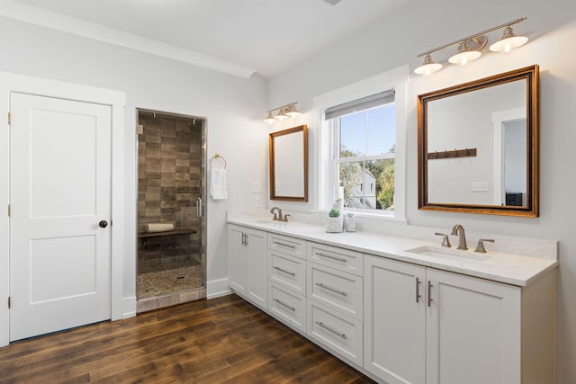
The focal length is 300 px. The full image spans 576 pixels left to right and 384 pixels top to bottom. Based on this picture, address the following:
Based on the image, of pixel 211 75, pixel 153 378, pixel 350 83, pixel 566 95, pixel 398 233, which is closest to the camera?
pixel 566 95

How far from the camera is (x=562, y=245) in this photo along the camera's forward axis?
162 centimetres

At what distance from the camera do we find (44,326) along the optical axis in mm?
2553

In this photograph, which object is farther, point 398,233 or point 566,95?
point 398,233

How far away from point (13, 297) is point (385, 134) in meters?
3.37

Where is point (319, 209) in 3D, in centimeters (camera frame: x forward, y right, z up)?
(315, 33, -18)

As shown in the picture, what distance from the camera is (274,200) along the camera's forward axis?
12.3ft

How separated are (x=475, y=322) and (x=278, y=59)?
3020 millimetres

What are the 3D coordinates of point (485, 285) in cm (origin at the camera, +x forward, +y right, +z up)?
(139, 91, -43)

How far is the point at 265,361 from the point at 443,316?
50.4 inches

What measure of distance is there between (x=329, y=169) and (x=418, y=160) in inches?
42.4

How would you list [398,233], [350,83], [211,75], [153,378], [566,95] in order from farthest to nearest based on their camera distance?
[211,75]
[350,83]
[398,233]
[153,378]
[566,95]

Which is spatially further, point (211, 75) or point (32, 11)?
point (211, 75)

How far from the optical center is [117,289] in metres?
2.85

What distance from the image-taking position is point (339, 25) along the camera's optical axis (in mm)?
2662

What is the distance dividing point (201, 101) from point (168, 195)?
218 cm

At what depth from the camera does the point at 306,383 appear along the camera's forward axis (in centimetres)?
192

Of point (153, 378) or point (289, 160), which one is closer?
point (153, 378)

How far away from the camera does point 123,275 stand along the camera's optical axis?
9.59ft

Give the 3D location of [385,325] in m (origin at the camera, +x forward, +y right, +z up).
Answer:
(1.81, 0.58, -0.80)

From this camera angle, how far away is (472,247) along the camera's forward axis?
76.1 inches

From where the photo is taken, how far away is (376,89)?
2.54 m

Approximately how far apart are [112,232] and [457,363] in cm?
286
